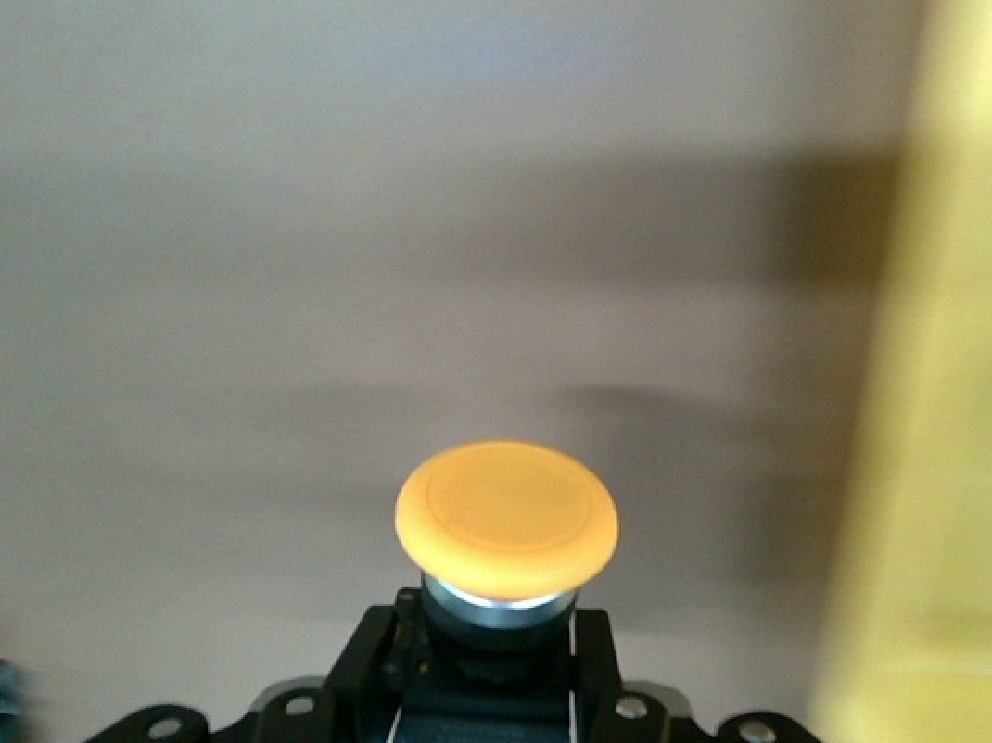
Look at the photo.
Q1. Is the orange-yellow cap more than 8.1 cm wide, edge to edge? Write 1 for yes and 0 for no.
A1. 0

